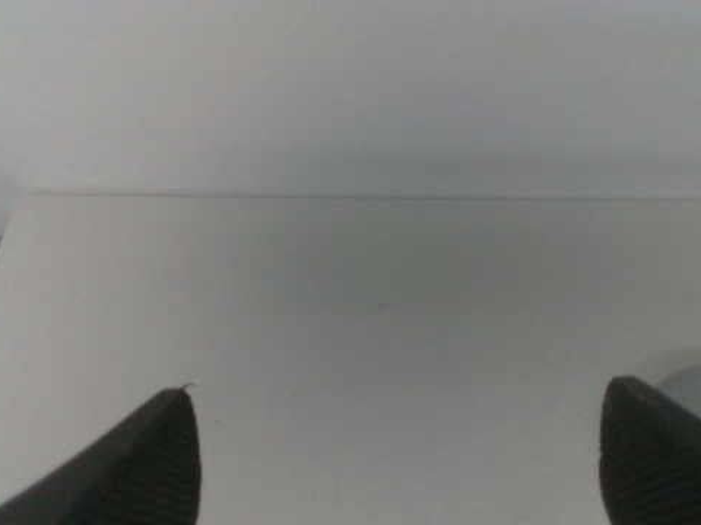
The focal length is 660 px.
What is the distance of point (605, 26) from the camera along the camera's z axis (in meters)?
0.471

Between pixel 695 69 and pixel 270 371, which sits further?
pixel 695 69

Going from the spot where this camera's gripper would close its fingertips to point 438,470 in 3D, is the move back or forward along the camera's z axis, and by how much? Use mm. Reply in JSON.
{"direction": "forward", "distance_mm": 300}

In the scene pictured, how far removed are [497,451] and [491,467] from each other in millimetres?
13

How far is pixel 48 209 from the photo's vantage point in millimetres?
563

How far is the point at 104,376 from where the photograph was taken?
0.458 metres

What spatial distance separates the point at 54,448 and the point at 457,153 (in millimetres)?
366

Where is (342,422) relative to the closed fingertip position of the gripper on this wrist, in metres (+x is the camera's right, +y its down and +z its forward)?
(-0.015, 0.077, 0.322)

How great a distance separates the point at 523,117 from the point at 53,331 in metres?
0.388

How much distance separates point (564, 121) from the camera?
0.530 metres

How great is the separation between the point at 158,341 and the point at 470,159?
0.288m

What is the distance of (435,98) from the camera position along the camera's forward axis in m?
0.510

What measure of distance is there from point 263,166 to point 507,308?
23.0 centimetres

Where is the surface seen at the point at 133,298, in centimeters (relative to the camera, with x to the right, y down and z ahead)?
(-16.1, 2.7, 50.4)

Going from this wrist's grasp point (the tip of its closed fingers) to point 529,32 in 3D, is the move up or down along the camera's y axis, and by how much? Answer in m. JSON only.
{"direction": "up", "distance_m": 0.195}

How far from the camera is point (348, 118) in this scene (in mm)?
520

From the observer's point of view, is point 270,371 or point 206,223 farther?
point 206,223

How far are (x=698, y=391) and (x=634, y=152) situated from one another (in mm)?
208

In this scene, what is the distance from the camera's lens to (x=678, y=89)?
1.678 ft

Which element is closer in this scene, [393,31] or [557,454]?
[557,454]

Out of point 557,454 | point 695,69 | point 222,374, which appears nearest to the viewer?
point 557,454

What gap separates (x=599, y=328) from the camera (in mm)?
503

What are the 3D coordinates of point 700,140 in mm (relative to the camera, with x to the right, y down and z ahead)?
(297, -104, 550)

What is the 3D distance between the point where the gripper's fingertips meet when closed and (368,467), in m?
0.317

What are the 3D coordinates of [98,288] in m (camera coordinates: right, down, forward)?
(-0.189, 0.019, 0.509)

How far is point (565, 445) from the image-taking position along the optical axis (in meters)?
0.434

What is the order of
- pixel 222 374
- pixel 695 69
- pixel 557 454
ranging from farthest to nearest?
pixel 695 69
pixel 222 374
pixel 557 454
